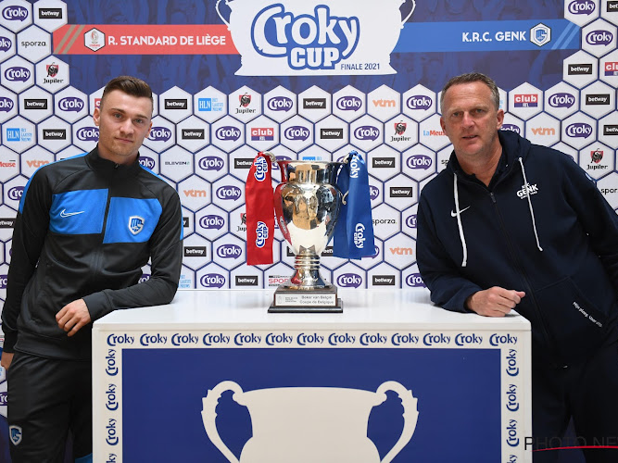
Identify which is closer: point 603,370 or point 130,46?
point 603,370

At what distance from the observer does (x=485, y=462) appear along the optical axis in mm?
1532

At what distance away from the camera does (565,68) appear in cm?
217

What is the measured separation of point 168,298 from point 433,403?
37.6 inches

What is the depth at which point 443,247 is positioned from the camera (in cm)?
188

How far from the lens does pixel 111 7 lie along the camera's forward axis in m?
2.22

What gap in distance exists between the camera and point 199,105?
2.24m

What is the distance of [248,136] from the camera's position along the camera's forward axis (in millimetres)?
2245

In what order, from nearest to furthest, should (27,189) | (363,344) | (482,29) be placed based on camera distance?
(363,344) → (27,189) → (482,29)

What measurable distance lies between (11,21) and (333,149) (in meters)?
1.45

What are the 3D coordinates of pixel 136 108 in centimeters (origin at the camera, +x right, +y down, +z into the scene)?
(-60, -43, 185)

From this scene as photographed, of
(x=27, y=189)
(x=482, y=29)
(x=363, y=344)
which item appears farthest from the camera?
(x=482, y=29)

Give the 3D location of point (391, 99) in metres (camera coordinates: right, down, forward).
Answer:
(0.35, -0.55, 2.21)

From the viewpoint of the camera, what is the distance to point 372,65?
7.25 feet

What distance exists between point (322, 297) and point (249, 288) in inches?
25.3

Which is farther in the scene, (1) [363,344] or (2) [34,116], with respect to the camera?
(2) [34,116]

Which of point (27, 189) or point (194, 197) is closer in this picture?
point (27, 189)

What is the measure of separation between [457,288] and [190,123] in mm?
1288

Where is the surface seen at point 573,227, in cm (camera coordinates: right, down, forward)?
(88, -1, 175)

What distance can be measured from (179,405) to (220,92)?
4.23 ft

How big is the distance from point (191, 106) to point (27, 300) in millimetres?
989

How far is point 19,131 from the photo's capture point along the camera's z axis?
226cm

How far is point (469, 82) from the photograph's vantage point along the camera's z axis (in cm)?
176
